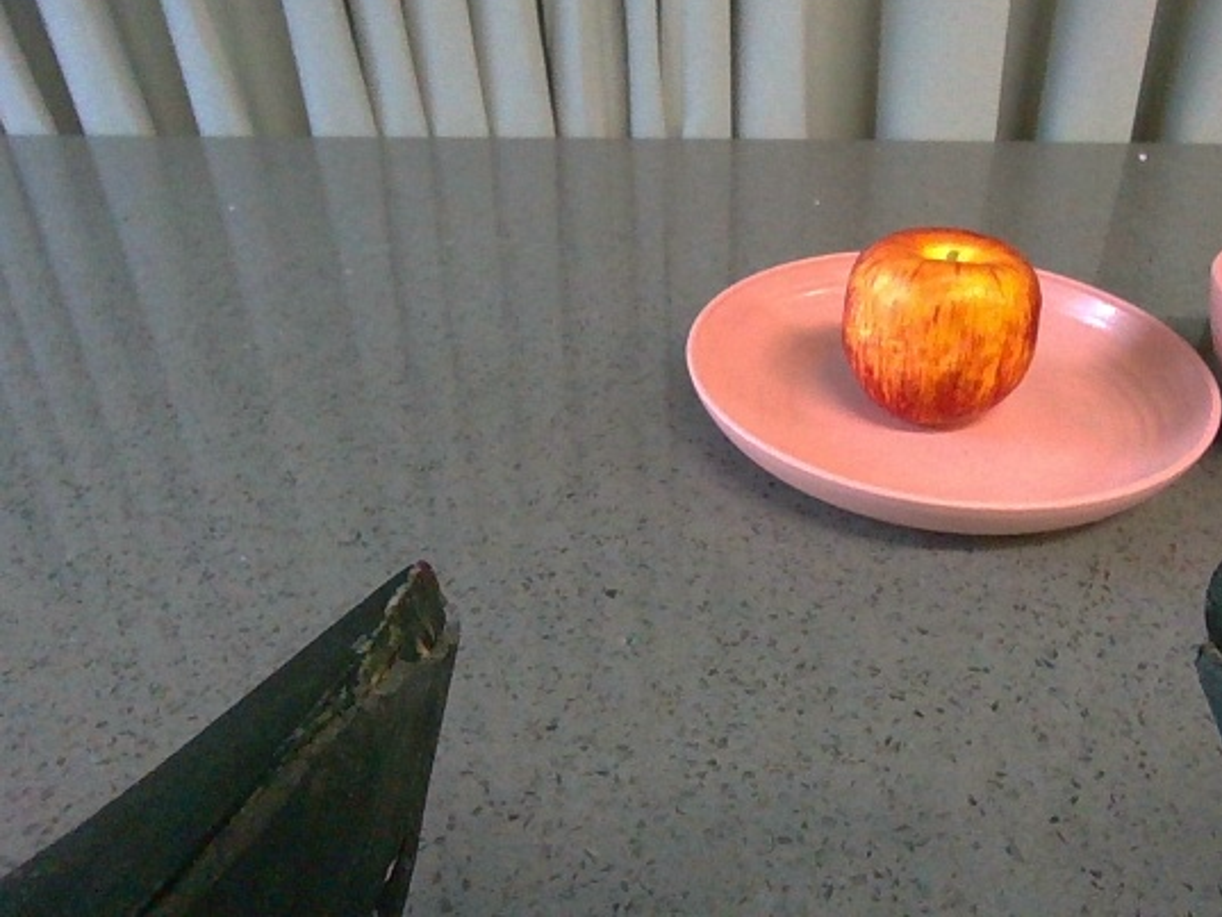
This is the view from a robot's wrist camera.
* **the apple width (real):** 66 mm.
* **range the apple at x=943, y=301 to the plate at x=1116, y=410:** 97 mm.
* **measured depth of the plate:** 348 mm.
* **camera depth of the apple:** 302 mm.
